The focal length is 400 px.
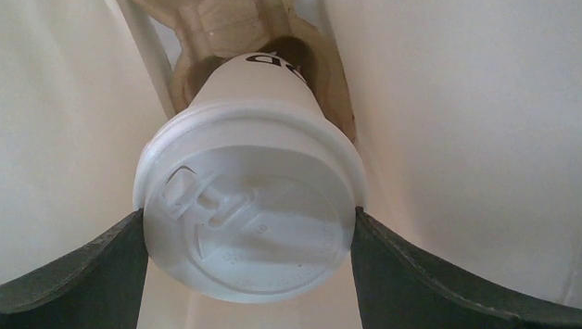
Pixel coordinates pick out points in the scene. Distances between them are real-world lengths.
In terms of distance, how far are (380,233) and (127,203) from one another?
0.689 feet

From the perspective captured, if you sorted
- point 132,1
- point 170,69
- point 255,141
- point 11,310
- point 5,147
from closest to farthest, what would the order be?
point 11,310
point 255,141
point 5,147
point 132,1
point 170,69

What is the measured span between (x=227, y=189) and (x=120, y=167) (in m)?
0.16

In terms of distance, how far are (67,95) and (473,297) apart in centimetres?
23.9

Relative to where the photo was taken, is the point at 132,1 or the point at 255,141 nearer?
the point at 255,141

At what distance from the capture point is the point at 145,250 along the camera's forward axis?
0.13 meters

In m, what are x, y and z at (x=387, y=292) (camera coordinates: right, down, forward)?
(0.025, 0.034, 0.108)

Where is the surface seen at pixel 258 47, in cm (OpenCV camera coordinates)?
(-2.0, -6.9, 23.9)

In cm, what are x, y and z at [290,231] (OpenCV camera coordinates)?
(-0.1, 2.4, 14.6)

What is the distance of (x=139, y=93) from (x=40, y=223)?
10.6 cm

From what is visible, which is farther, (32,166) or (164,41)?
(164,41)

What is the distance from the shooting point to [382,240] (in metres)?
0.12

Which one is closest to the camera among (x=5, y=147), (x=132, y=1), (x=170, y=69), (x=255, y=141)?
(x=255, y=141)

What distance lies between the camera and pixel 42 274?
83 millimetres

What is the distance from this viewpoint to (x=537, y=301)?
0.242 feet

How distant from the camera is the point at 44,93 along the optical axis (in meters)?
0.22

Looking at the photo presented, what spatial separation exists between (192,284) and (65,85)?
0.511 feet

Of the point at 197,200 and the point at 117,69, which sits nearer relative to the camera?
the point at 197,200

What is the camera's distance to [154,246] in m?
0.14

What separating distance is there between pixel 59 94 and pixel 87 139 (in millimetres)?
32

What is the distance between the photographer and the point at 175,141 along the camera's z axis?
0.445 ft

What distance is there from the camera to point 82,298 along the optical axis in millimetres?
82

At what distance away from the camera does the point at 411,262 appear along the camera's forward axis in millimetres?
97
